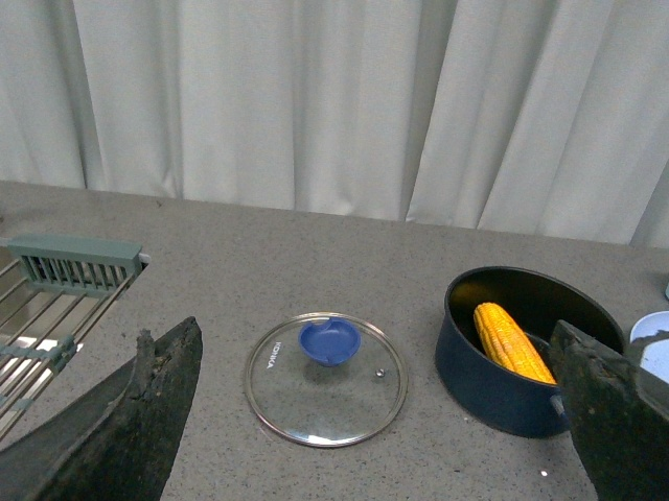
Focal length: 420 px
Prompt: For this image, determine the depth of the corn at (x=507, y=344). Answer in a sentence.
Response: The distance from the camera to the corn at (x=507, y=344) is 422 mm.

Prompt: To center the corn at (x=507, y=344) on the gripper's axis, what sideways and vertical motion is required? Answer in a sentence.
Response: Before approaching the corn at (x=507, y=344), the arm must first move 166 mm to the right and 221 mm down.

